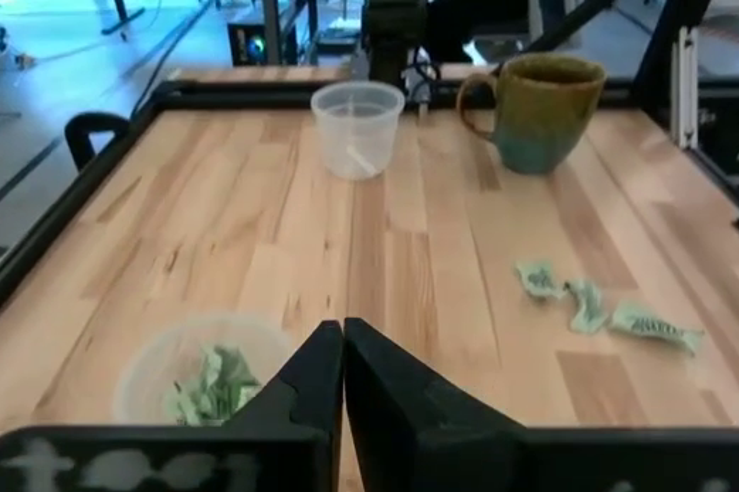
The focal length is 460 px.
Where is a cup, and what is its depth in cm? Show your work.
Pixel: (535, 90)
Edges: (499, 155), (550, 54)
Apparent size = sqrt((550 - 499)**2 + (155 - 54)**2) = 113 px
Real size ~ 12.5 cm
Distance from the camera = focal length * real size / apparent size = 460 * 12.5 / 113 = 50.9 cm
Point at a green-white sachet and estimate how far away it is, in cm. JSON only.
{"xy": [535, 271], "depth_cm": 42.1}
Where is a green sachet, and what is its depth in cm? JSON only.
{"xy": [636, 321], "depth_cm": 36.6}
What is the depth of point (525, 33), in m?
2.022
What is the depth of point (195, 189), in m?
0.561
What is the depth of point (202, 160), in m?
0.612
